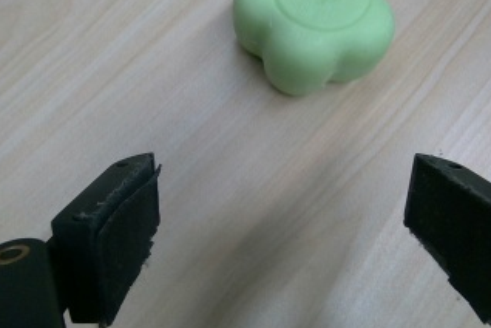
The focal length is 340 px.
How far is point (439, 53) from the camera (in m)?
0.161
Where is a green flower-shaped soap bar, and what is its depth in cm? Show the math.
Location: (314, 11)
Opposite edges: (237, 30), (392, 30)
Span in pixels = 392 - 237 = 155 px
Physical span ≈ 6.0 cm
Depth = focal length * physical span / span in pixels = 340 * 6.0 / 155 = 13.2 cm
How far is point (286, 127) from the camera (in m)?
0.151
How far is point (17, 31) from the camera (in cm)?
15.8
